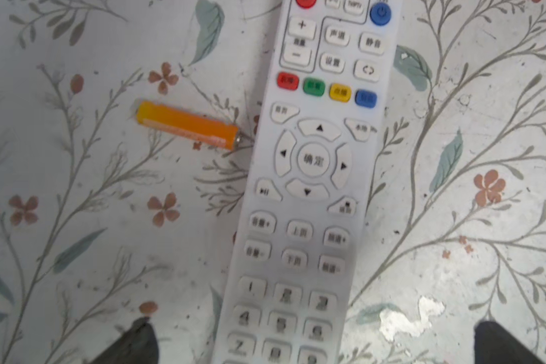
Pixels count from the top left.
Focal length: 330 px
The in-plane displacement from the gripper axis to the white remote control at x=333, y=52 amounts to 1 cm right and 6 cm up.
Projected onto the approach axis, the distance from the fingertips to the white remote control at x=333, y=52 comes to 8 cm.
